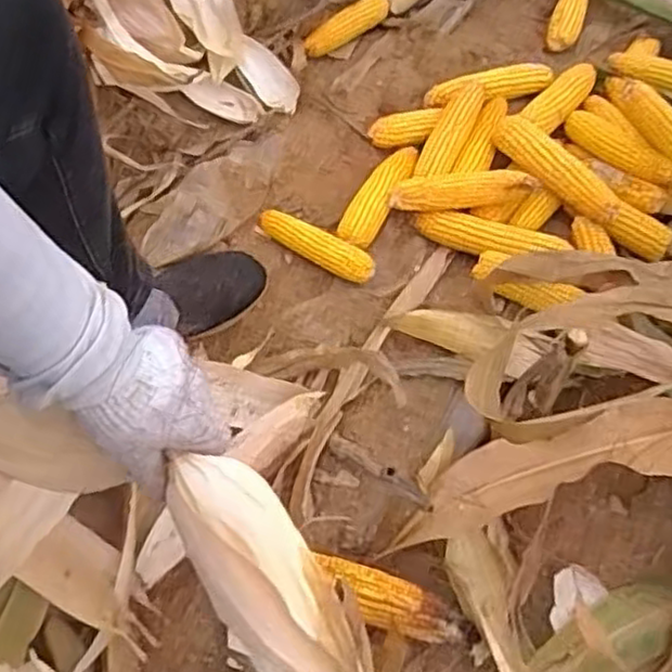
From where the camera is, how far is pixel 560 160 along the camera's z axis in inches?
37.96

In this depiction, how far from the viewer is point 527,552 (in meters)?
0.792

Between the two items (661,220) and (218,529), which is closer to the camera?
(218,529)

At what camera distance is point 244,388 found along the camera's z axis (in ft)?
2.702

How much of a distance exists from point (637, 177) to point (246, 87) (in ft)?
1.917

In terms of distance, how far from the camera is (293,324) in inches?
36.19

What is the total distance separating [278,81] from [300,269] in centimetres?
35.9

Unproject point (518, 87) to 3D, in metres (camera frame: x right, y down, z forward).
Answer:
(0.268, -0.369, 1.060)

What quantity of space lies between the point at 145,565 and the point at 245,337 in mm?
287

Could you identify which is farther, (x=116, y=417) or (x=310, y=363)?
(x=310, y=363)

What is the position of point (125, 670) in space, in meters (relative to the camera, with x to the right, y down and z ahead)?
(-0.193, 0.299, 0.710)

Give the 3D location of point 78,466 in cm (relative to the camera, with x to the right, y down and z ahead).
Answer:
(-19.8, 9.7, 57.7)

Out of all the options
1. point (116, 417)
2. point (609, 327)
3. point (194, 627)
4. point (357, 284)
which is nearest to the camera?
point (116, 417)

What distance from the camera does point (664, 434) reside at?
819 millimetres

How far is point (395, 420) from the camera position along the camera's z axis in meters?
0.852

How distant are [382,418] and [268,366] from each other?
0.142 meters

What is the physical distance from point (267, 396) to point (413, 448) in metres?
0.170

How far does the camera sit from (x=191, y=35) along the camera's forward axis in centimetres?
108.9

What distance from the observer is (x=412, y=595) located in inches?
29.67

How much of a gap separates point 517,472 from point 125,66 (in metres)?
0.644

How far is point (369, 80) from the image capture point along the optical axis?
1079 mm

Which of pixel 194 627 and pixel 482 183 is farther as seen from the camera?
pixel 482 183

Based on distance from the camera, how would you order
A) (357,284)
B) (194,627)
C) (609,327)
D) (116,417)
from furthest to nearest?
(357,284) → (609,327) → (194,627) → (116,417)
